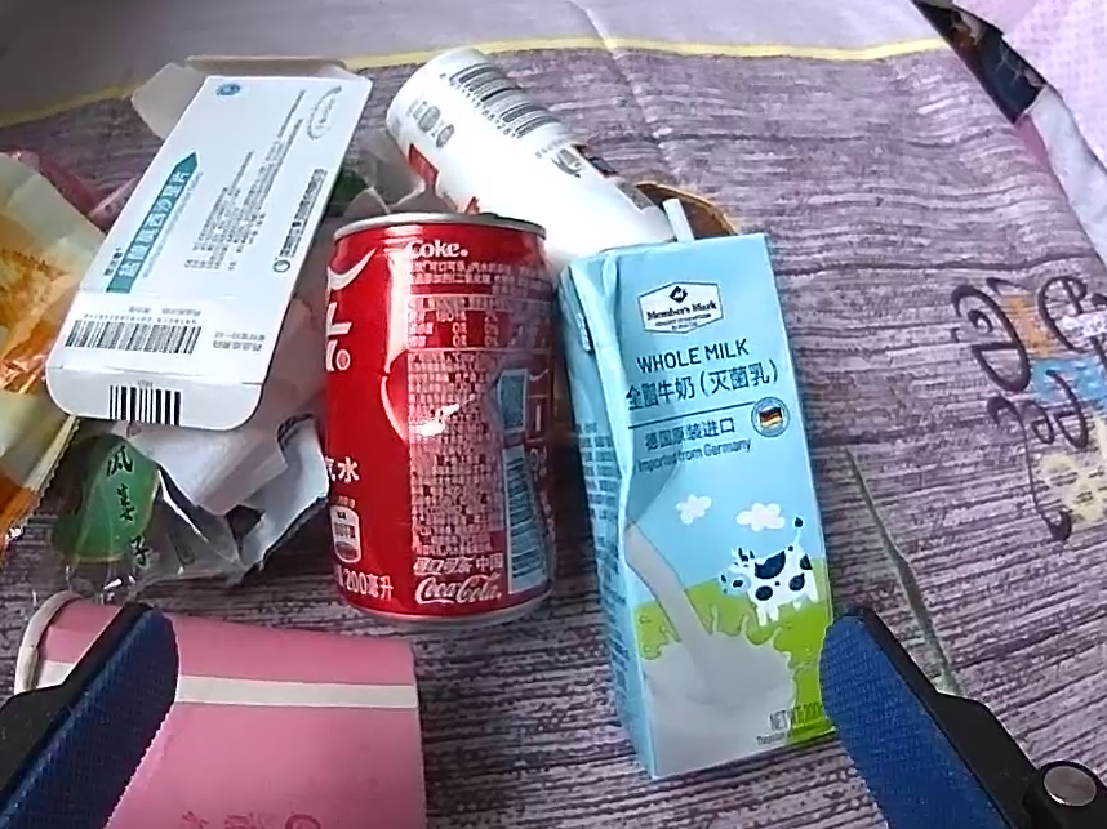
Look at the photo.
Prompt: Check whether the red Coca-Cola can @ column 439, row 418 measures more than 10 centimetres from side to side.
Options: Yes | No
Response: No

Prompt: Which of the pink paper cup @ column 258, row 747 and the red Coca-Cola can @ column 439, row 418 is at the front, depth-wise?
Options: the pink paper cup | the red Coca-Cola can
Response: the pink paper cup

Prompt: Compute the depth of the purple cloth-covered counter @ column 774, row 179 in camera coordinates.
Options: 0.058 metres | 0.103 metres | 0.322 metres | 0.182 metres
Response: 0.322 metres

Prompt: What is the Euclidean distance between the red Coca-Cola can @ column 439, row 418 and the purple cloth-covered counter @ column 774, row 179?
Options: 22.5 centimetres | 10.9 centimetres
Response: 22.5 centimetres

